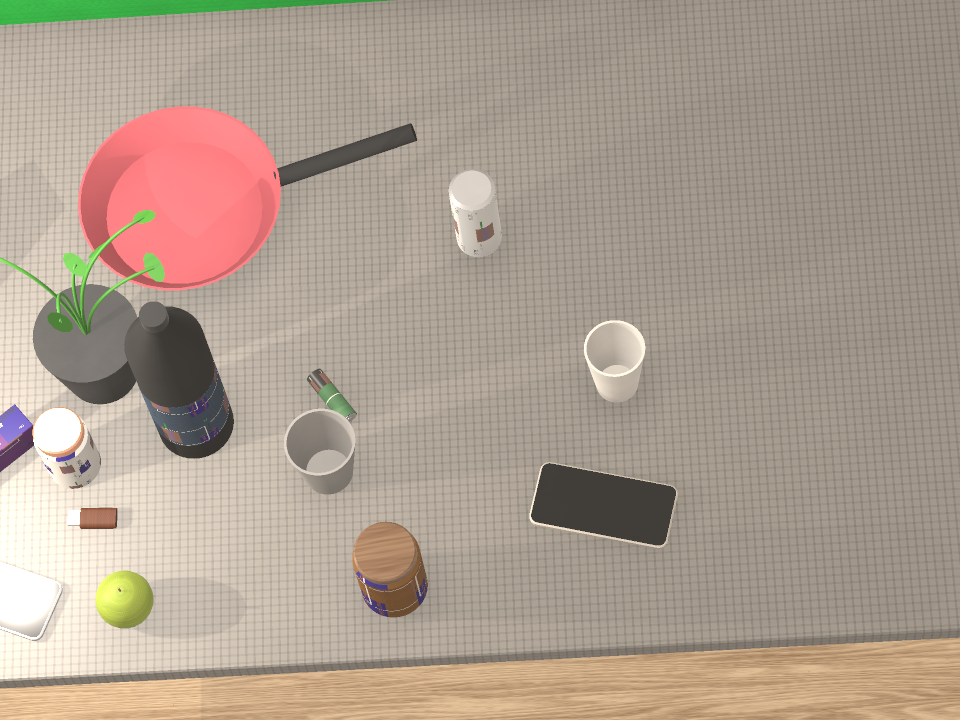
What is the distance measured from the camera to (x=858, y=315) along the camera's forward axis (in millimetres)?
3720

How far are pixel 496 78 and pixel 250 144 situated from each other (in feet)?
1.006

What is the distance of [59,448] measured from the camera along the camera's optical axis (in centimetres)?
360.2

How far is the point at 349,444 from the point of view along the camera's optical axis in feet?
11.959

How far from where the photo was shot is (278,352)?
3.751 meters

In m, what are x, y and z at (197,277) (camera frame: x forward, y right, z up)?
(3.792, -0.331, 0.097)

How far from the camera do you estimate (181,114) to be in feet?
12.595

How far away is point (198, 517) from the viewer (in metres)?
3.678

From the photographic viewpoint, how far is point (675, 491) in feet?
11.949

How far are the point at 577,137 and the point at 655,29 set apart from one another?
0.171 meters

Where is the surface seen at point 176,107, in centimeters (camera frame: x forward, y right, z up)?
(383.5, -36.0, 30.0)

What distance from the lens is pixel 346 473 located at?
3631 millimetres

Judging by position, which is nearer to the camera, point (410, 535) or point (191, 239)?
point (410, 535)

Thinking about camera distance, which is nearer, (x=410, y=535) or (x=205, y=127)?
(x=410, y=535)

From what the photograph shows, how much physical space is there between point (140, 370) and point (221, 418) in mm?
187

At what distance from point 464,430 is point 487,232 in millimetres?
230
